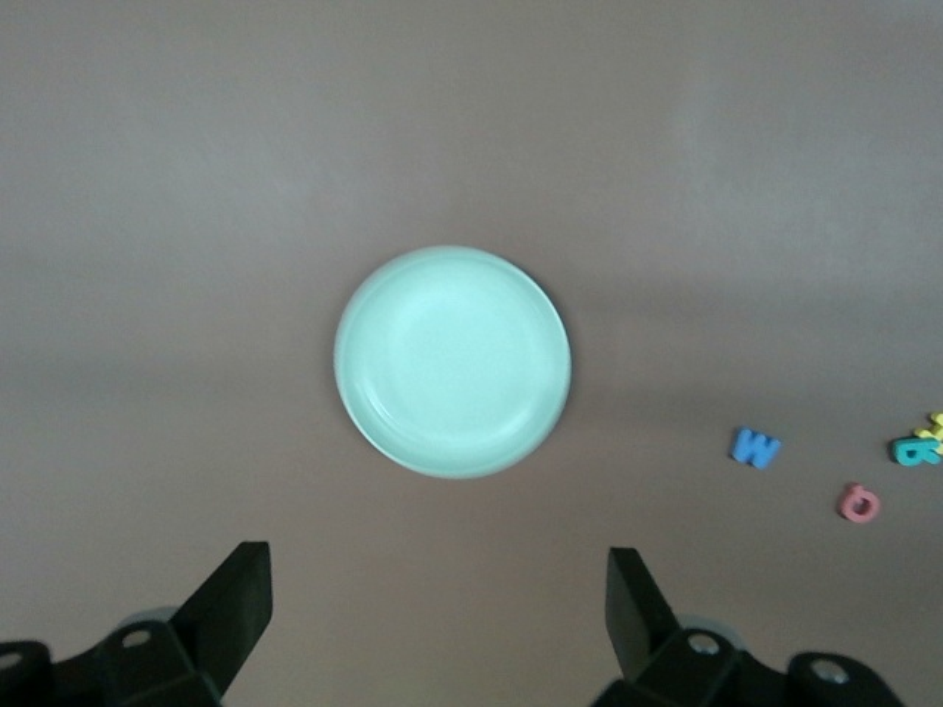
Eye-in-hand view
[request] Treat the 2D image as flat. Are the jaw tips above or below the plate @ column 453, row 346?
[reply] The jaw tips appear below the plate @ column 453, row 346 in the 2D image.
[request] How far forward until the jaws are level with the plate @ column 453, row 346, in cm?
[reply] Close to 35.0cm.
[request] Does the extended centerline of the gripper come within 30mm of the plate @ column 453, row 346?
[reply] No
